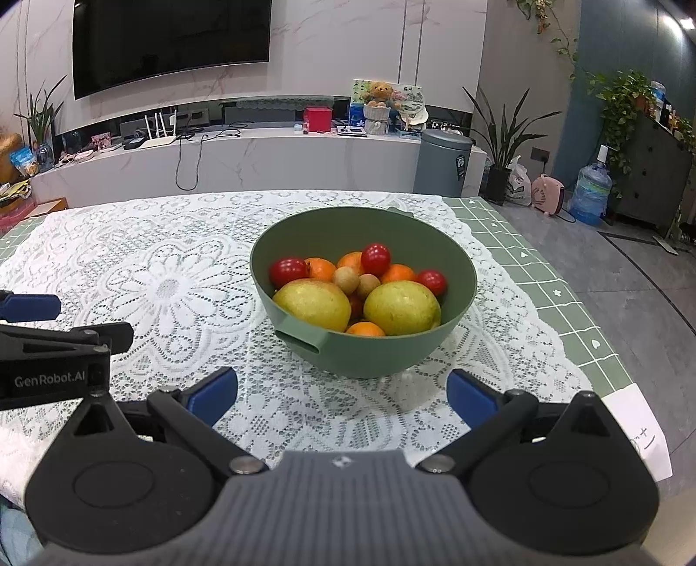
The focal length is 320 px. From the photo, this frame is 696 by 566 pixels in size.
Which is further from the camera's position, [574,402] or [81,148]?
[81,148]

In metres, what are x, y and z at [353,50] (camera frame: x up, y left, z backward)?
(1.293, -0.055, -1.383)

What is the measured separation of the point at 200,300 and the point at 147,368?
10.2 cm

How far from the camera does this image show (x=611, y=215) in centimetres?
179.0

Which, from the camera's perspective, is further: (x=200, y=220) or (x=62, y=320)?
(x=200, y=220)

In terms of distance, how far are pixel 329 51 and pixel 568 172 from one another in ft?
6.090

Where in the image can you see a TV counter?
(261,153)

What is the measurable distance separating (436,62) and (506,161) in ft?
2.339

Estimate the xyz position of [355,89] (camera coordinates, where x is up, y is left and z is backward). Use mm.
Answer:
(1105, -70, -1516)

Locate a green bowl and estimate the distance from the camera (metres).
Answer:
[392, 353], 0.215 metres

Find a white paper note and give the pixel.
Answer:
(644,436)

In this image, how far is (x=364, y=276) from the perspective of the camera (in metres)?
0.317

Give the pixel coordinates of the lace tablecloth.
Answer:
(165, 288)

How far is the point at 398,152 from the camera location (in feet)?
5.020

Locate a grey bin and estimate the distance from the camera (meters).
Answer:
[444,163], 1.355 meters

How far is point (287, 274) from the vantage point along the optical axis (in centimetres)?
29.8

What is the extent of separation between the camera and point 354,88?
151.7cm

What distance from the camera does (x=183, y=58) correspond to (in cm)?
120.1

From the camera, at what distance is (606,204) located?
5.452 ft

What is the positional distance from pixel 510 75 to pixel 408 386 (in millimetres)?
2088

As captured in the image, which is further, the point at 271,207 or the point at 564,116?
the point at 564,116

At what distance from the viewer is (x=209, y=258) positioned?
0.399m
